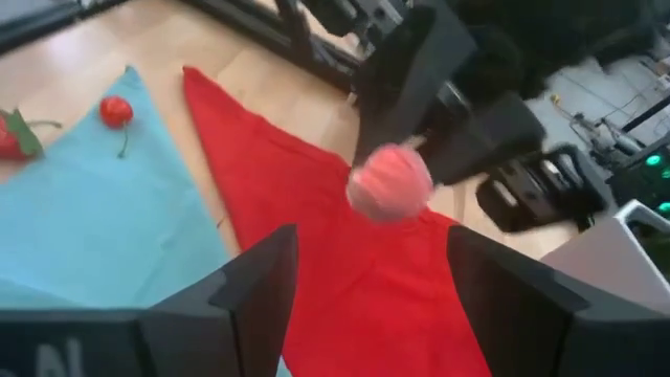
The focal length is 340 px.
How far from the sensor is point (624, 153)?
10.279 feet

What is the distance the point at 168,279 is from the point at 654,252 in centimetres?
39.2

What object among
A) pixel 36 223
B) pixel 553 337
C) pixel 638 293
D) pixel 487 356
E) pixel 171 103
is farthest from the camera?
pixel 171 103

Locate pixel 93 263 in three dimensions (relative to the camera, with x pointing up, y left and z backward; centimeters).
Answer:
(-5.1, 15.8, -22.2)

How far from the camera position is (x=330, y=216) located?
0.329 m

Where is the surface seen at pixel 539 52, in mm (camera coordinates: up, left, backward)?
(64, -100, -162)

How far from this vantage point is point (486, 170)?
0.171m

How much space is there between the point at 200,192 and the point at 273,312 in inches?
9.05

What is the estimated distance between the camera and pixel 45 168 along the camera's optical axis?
9.60 inches

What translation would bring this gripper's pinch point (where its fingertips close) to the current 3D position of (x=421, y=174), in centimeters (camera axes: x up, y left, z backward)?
(2.3, -2.0, -1.1)

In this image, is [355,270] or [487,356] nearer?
[487,356]

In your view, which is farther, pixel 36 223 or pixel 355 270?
pixel 355 270

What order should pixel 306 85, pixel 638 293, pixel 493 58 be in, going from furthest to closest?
pixel 306 85 → pixel 638 293 → pixel 493 58

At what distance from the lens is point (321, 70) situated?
0.468 metres

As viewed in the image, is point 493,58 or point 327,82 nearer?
point 493,58

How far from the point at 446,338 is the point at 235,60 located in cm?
38.5

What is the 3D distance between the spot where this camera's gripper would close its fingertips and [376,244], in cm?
22.7

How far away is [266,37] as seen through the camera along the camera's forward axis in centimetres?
45.3

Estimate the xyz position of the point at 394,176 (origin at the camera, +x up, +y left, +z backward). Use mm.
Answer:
(3, -21, -116)

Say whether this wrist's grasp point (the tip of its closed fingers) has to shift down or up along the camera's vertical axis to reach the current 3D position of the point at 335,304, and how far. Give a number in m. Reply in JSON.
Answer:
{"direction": "down", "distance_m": 0.078}

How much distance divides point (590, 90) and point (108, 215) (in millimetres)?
5008

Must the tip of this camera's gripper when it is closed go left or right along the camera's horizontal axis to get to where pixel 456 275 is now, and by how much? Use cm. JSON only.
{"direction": "right", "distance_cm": 2.3}

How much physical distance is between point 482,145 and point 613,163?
3837 mm

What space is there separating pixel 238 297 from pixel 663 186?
354.4cm

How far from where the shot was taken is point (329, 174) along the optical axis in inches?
14.19

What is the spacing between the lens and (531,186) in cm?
18.7

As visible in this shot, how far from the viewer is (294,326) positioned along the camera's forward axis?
252mm
